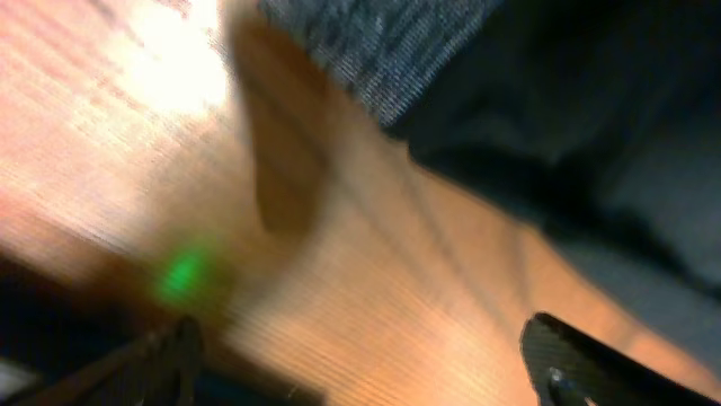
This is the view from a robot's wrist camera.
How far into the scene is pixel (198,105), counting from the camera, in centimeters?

Around 9.8 centimeters.

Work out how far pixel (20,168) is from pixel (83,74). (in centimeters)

roughly 4.2 centimeters

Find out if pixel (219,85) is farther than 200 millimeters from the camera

No.

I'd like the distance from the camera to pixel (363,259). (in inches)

It's roughly 5.3 inches from the lens.

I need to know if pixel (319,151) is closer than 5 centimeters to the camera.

No.

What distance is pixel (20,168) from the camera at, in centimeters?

Pixel (20,168) sits about 10.8 centimeters away.

